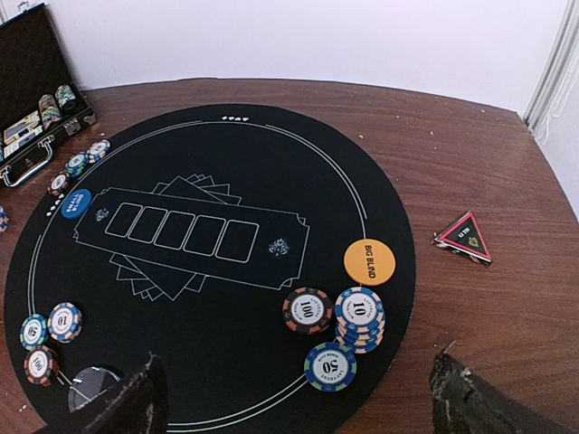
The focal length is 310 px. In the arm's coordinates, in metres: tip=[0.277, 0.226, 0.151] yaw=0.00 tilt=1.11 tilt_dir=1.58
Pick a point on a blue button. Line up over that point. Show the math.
Blue button: at (77, 202)
Where the gripper would land: (304, 406)
Offset right in the image ≈ -0.285 m
Offset up in the image ≈ 0.206 m
Image right, in the arm's axes = (cos(yaw), sin(yaw)) = (cos(0.00), sin(0.00)) = (1.000, 0.000)
Image up, in the arm's axes = (-sin(yaw), cos(yaw)) = (0.000, 1.000)
Move = offset right * image right + offset up * image up = -0.285 * (1.000, 0.000) + 0.206 * (0.000, 1.000) = (-0.285, 0.206) m
Target = tip + move = (0.277, 0.226) + (-0.285, 0.206) = (-0.008, 0.432) m
Distance to move = sqrt((-0.285)^2 + 0.206^2) = 0.352 m
Already lined up (within 0.02 m)? 0.352 >= 0.02, so no
